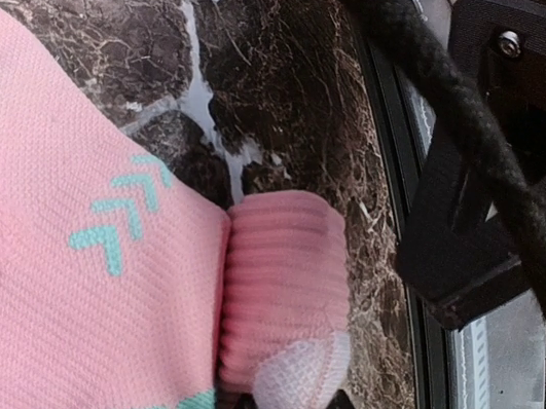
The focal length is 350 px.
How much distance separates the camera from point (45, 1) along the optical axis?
87 millimetres

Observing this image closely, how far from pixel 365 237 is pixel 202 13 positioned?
0.124 meters

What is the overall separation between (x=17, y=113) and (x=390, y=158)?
0.181 m

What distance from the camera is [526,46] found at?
61mm

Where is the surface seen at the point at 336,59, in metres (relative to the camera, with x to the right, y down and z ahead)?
(0.035, -0.081, 0.183)

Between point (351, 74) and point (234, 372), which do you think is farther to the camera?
point (351, 74)

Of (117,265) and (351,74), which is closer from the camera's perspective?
(117,265)

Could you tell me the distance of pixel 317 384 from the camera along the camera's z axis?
0.244 feet

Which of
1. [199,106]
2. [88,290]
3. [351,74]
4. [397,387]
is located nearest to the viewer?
[88,290]

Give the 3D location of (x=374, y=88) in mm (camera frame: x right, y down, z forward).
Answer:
(62, -71, 202)

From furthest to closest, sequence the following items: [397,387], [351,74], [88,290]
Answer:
1. [351,74]
2. [397,387]
3. [88,290]

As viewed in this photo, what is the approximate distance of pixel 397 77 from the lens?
0.756ft

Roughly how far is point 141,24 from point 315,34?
100 mm

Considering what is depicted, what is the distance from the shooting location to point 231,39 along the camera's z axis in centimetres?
13.5

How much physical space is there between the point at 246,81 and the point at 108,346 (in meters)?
0.109

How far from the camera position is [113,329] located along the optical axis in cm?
6.3

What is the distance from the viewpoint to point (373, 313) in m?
0.156

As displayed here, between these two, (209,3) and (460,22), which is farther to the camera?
(209,3)

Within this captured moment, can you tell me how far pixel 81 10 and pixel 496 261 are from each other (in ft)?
0.451

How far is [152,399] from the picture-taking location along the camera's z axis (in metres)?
0.063

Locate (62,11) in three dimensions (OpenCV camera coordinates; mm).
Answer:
(-69, -64, 90)

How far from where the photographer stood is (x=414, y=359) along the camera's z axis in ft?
0.564
